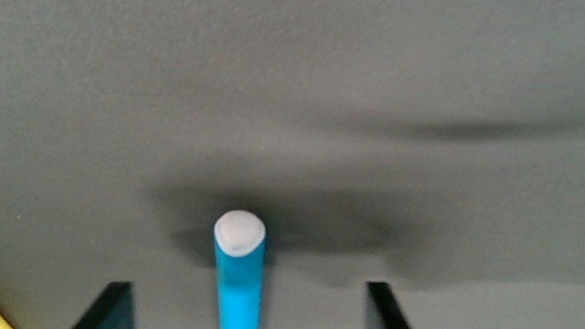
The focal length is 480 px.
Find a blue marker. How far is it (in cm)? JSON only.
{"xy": [238, 230], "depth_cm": 14.0}
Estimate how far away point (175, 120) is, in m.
0.12
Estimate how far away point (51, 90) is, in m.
0.12
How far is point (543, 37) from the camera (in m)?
0.09
